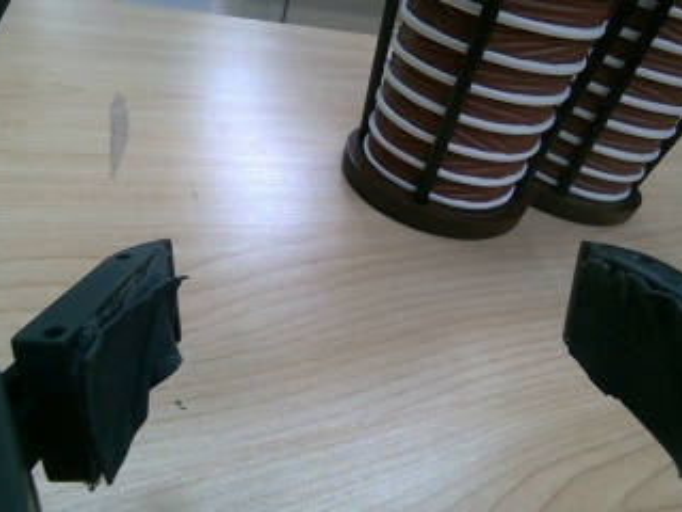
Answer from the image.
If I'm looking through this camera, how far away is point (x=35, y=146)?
Roughly 0.216 m from the viewpoint.
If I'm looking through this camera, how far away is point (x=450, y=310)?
Roughly 0.194 m from the viewpoint.
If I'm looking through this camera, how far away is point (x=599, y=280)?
Roughly 0.091 m from the viewpoint.
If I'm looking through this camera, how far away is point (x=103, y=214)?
Roughly 0.191 m from the viewpoint.
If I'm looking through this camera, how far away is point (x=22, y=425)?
Roughly 0.061 m from the viewpoint.
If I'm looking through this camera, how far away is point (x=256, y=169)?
Roughly 0.245 m from the viewpoint.
